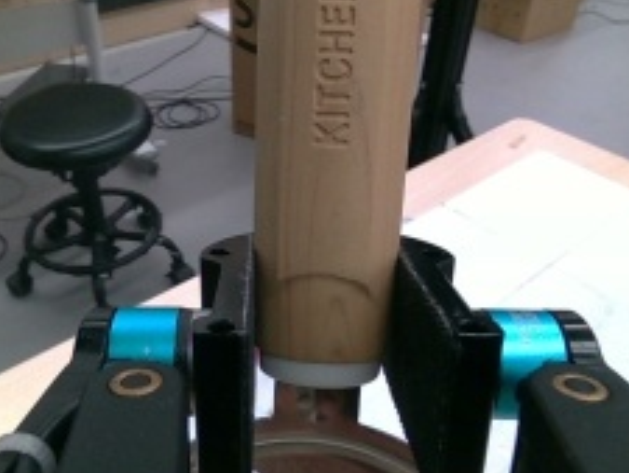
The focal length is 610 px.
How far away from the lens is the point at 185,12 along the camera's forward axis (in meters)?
2.740

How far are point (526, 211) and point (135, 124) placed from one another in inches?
31.77

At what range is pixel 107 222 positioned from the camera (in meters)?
1.394

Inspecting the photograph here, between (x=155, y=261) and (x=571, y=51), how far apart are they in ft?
7.179

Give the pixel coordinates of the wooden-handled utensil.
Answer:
(336, 132)

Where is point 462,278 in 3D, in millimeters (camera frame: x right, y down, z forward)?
(138, 40, 584)

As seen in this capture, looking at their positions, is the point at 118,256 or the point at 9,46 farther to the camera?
the point at 9,46

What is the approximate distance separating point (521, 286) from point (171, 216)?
1.241 meters

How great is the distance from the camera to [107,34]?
2.500 meters

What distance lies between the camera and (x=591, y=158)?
80.2cm

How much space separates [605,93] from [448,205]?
210.7cm

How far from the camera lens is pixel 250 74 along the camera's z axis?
6.136ft

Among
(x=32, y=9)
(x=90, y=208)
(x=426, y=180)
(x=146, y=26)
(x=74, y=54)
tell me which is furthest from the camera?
(x=146, y=26)

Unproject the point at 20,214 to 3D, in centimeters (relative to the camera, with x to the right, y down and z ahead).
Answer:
(-83.0, -6.4, 165.1)

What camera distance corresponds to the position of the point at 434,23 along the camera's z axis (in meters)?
1.533

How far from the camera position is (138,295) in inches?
55.87

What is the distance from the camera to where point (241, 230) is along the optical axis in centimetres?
163.7

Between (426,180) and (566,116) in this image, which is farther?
(566,116)
